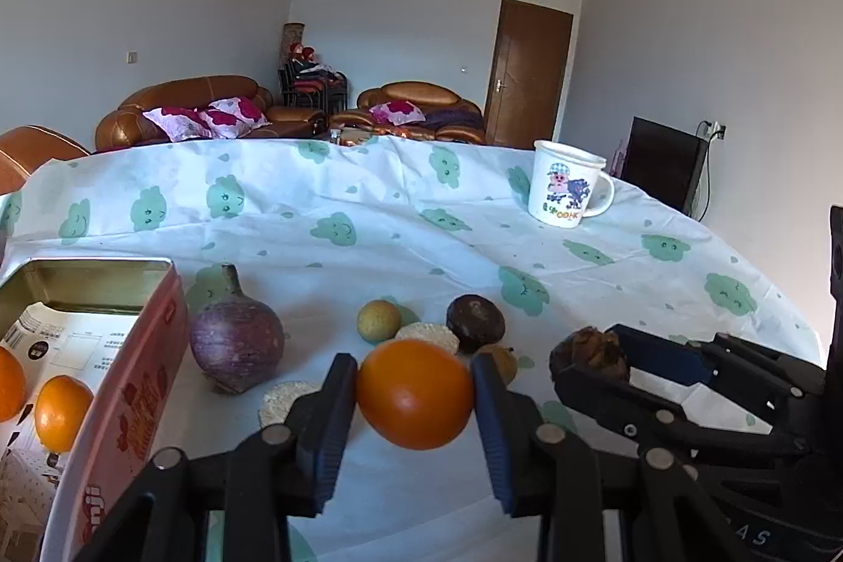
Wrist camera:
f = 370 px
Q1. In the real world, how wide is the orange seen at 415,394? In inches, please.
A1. 1.4

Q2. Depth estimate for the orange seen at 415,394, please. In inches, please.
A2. 4.0

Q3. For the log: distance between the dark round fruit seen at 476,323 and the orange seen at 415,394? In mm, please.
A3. 129

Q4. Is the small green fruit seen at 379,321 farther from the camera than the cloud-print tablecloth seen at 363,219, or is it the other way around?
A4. cloud-print tablecloth

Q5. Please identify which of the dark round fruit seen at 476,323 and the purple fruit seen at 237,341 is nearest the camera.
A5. purple fruit

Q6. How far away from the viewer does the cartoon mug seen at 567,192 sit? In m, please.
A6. 0.428

